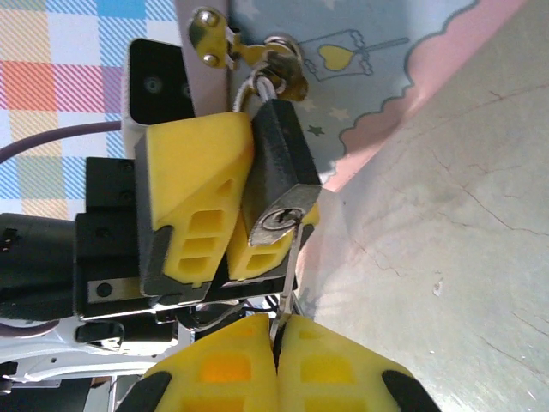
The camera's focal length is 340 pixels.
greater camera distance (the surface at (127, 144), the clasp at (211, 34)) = The surface at (127, 144)
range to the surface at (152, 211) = 9.7 cm
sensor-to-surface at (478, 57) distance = 14.3 cm
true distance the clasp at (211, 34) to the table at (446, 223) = 13.5 cm
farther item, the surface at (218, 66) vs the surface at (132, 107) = The surface at (132, 107)
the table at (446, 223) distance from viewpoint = 16.4 cm
